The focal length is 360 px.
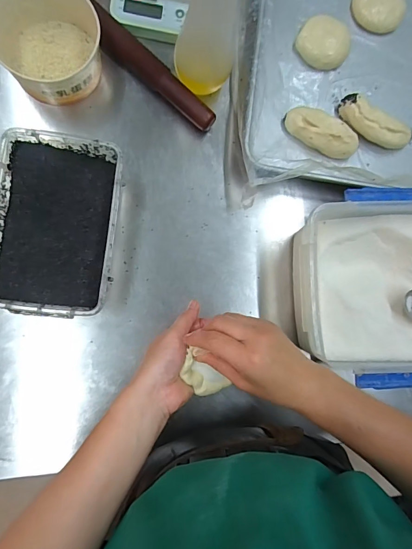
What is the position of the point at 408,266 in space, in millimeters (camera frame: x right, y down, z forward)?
(274, -10, 484)

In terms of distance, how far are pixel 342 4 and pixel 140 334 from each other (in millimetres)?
606

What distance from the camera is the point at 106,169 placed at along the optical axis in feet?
1.513

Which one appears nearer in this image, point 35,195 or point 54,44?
point 35,195

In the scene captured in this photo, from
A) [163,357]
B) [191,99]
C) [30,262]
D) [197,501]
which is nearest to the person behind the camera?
[197,501]

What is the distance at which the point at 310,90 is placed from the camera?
54.7 cm

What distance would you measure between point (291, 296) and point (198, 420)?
21.5 centimetres

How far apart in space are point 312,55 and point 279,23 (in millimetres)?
66

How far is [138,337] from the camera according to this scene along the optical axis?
48.4 centimetres

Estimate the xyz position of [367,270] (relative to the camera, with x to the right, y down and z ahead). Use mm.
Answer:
(218, -6, 483)

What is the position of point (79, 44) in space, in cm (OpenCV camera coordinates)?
(-17.7, -32.0, 49.8)

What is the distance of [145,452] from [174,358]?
0.302ft

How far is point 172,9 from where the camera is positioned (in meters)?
0.505

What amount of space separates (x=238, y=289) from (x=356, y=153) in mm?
280

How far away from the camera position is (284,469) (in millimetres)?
285

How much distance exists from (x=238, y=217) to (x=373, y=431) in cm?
31.2

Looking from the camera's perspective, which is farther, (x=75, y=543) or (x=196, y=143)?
(x=196, y=143)

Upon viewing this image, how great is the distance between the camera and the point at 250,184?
46.7cm

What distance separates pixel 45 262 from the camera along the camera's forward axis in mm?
436

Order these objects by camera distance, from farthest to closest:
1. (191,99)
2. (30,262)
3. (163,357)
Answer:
(191,99)
(30,262)
(163,357)

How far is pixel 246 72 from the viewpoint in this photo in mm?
501

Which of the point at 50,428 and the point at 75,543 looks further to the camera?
the point at 50,428

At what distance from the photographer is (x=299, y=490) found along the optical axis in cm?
26.1
